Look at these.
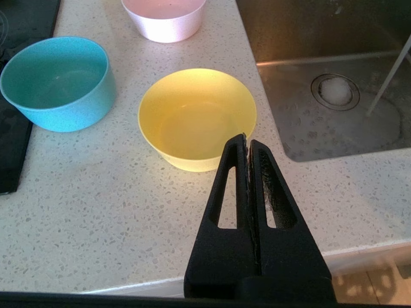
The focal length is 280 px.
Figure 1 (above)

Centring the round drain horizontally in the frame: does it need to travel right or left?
Left.
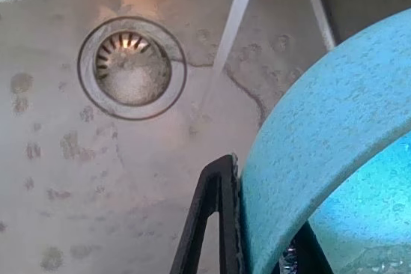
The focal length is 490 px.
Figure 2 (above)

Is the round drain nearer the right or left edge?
Left.
